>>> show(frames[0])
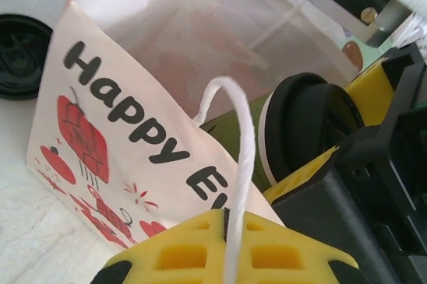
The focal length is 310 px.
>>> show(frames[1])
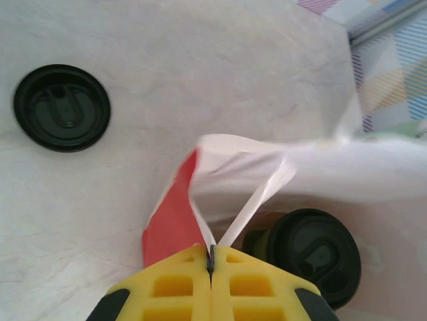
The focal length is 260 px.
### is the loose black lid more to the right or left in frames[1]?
Left

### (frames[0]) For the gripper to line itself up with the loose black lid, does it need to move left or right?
Left

